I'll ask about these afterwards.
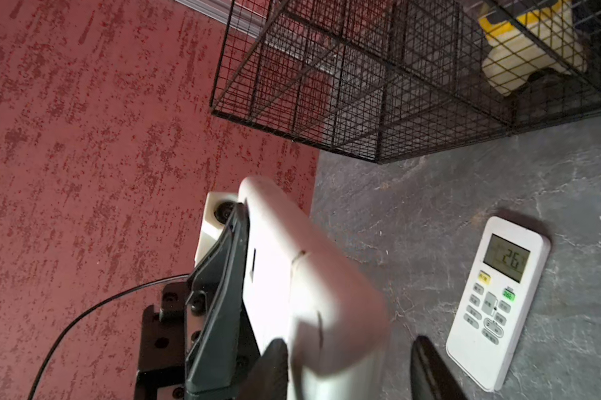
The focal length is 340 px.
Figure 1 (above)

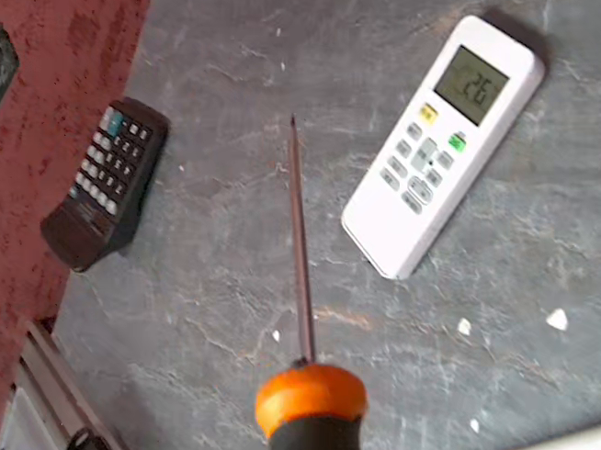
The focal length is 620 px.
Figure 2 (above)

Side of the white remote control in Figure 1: right.
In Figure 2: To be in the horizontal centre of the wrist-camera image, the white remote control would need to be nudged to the left.
